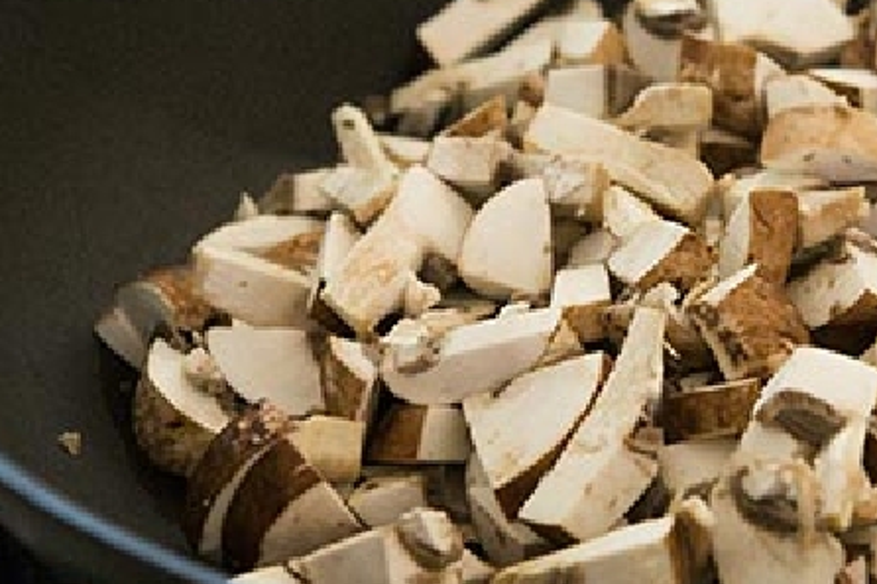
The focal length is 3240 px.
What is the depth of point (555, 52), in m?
0.574
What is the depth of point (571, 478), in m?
0.472
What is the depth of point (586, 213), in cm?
52.7
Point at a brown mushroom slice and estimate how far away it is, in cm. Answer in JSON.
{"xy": [606, 443], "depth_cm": 47.7}
